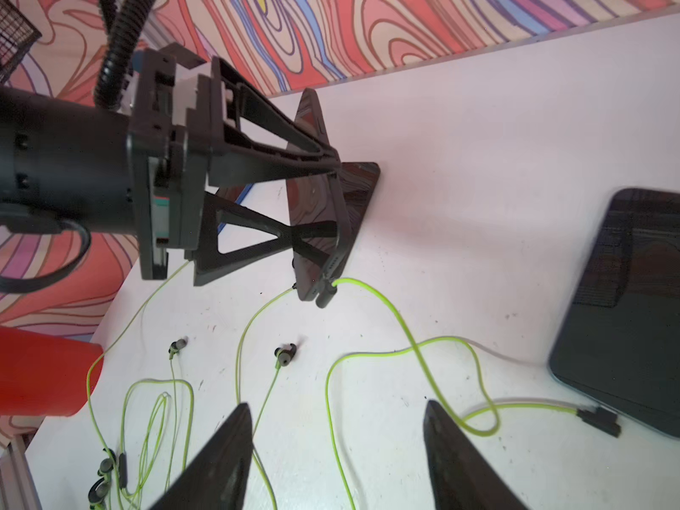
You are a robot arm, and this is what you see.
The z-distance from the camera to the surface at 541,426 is 193 millimeters.
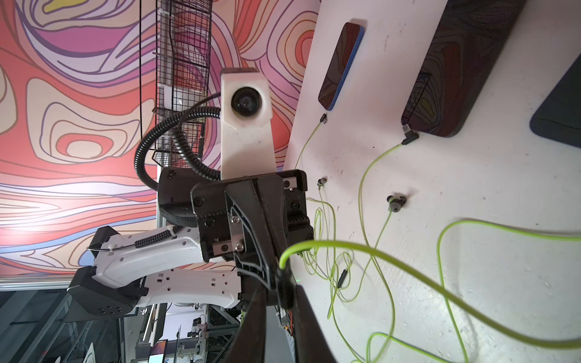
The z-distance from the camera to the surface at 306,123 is 558 millimeters.
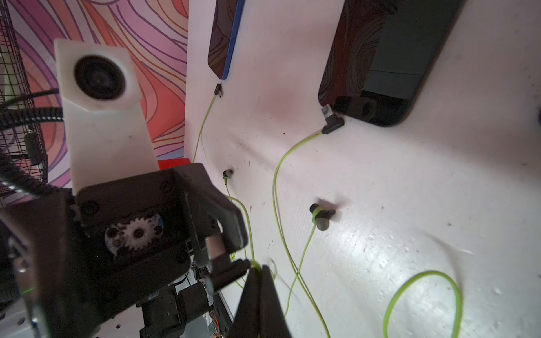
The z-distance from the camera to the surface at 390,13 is 125 millimeters.
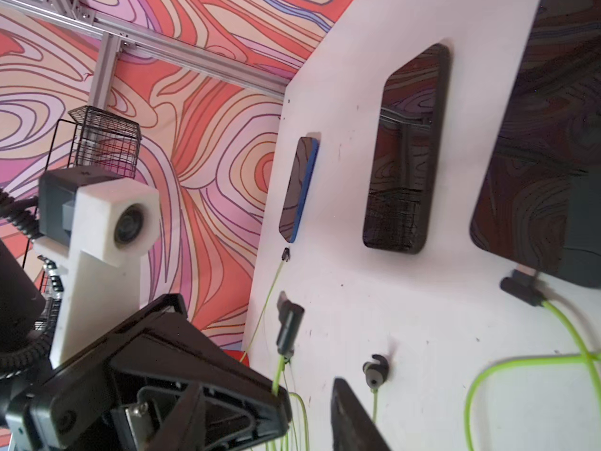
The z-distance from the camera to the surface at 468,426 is 186 millimeters.
